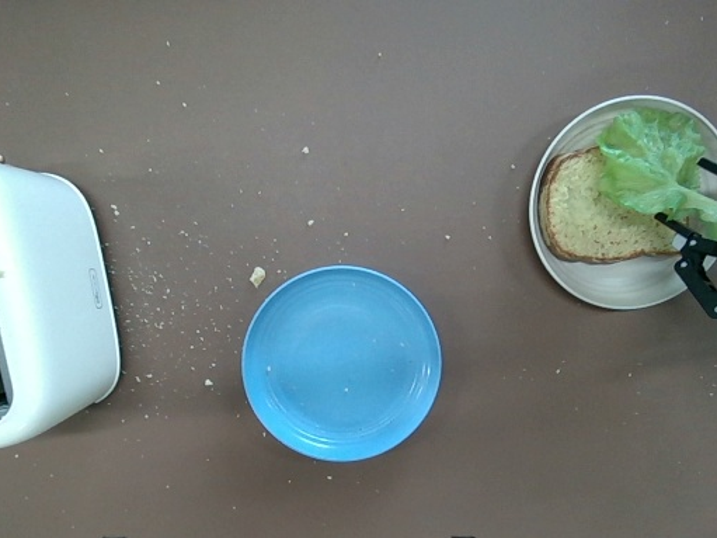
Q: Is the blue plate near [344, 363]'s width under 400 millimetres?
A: Yes.
